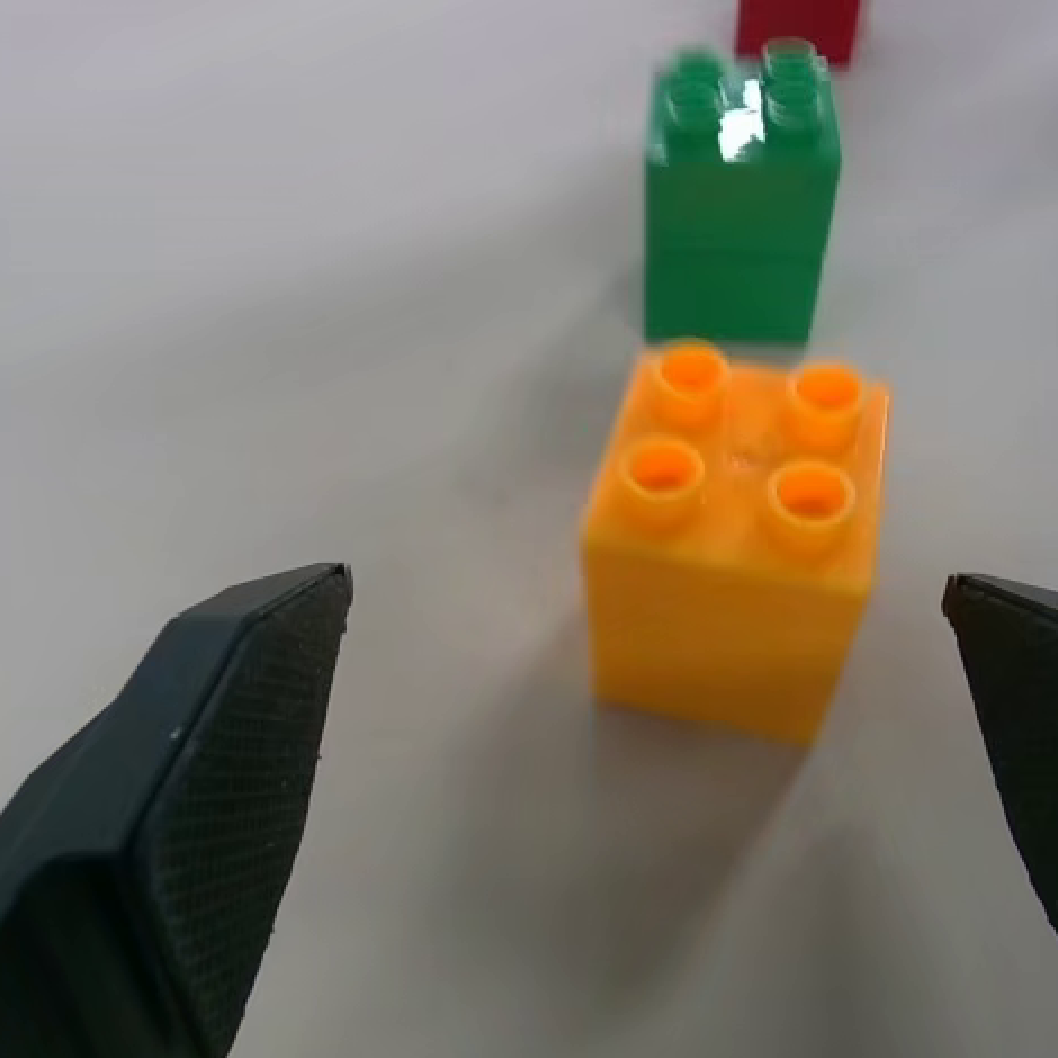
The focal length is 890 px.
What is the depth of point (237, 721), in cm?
6.9
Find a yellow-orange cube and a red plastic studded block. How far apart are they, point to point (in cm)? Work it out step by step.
Yellow-orange cube: pixel (730, 518), depth ≈ 10.7 cm
Red plastic studded block: pixel (829, 32), depth ≈ 22.1 cm
Difference across the image ≈ 13.3 cm
Depth difference = 22.1 - 10.7 = 11.4 cm
Total distance = √(difference across the image² + depth difference²) = √(13.3² + 11.4²) = 17.5 cm
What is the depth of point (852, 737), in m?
0.12
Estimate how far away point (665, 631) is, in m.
0.11
